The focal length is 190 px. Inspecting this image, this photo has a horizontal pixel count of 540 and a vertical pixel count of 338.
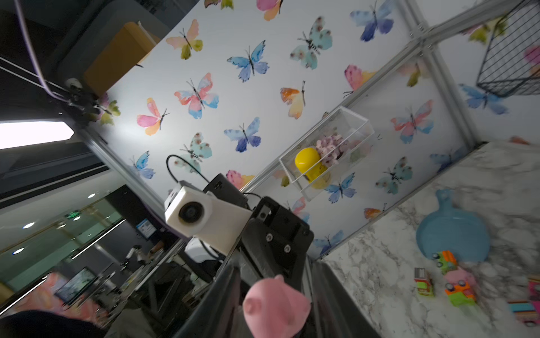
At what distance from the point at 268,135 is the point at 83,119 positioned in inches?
23.98

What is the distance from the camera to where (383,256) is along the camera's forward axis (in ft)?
1.899

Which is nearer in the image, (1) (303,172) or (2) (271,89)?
(1) (303,172)

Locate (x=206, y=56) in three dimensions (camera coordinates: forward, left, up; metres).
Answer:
(0.648, 0.225, 0.356)

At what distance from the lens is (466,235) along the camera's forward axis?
468mm

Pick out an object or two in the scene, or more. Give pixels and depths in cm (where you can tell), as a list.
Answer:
- pig (276, 304)
- blue dish (452, 234): 48.9 cm

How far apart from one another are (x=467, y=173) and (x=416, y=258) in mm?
317

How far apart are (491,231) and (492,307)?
0.166m

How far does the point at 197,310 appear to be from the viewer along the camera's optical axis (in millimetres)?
67

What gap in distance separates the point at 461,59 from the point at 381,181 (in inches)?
16.24

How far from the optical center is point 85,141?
647mm

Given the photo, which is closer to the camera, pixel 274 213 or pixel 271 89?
pixel 274 213

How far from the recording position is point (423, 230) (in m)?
0.544

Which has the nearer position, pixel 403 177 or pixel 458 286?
pixel 458 286

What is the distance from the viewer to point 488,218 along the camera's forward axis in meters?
0.466

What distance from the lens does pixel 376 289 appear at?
52.5 cm

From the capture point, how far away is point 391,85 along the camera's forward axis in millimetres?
651

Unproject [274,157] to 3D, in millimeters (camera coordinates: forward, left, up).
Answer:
(728, -12, 39)
